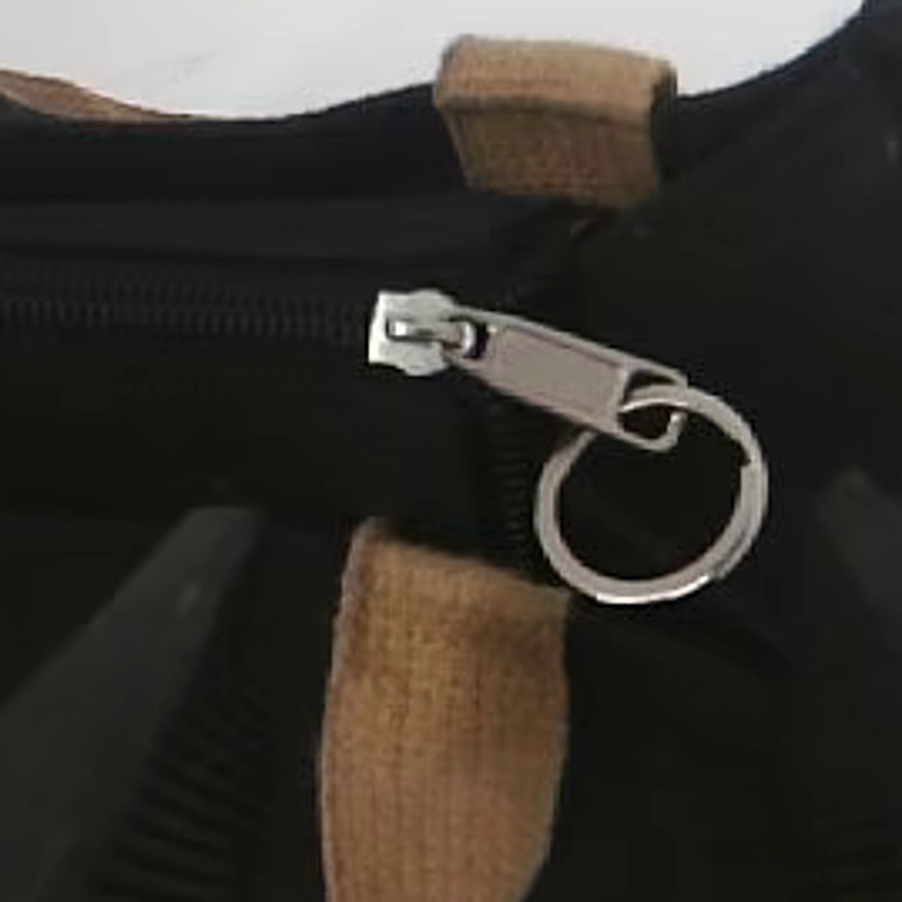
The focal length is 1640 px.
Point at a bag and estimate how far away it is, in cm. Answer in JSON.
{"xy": [598, 776], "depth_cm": 17.5}
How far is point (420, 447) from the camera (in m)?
0.170
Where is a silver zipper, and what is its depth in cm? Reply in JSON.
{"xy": [591, 387], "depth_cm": 17.2}
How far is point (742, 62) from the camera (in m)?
0.385
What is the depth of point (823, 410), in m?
0.197
